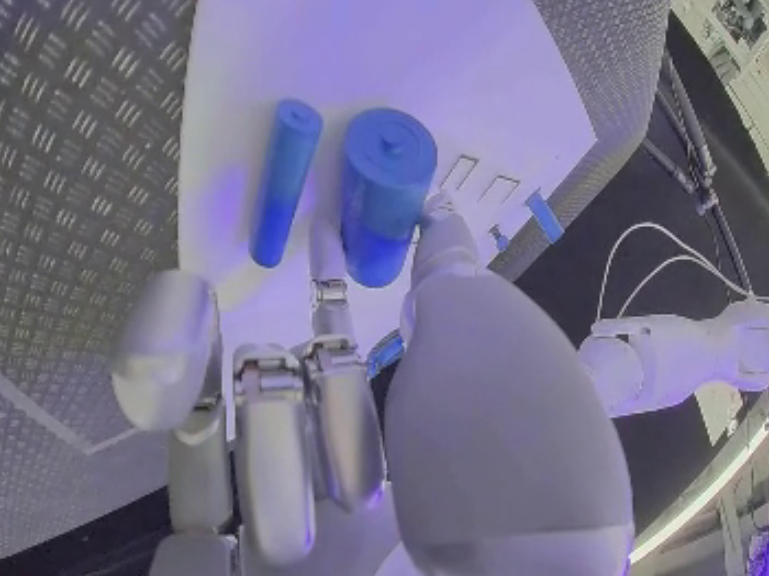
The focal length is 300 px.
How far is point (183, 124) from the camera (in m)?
0.067
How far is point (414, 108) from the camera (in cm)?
11.2
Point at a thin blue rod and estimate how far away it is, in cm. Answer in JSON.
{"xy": [286, 179], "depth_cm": 8.5}
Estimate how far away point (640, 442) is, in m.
0.797
